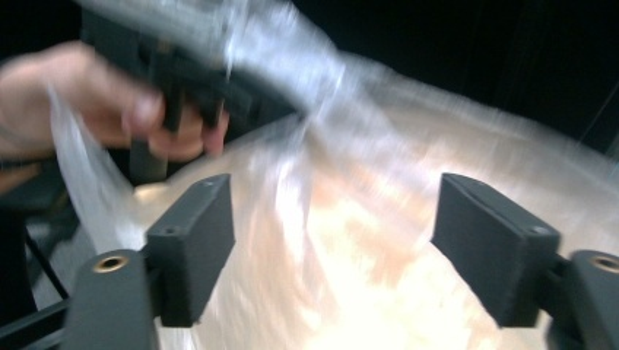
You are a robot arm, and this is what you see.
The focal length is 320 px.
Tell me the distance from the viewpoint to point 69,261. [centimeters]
120.2 centimeters
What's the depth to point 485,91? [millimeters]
1339 millimeters
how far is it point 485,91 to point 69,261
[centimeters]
180.6 centimeters
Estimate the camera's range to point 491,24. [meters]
1.212 meters
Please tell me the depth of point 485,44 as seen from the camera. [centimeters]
125.5 centimeters
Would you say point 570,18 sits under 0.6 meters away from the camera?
no
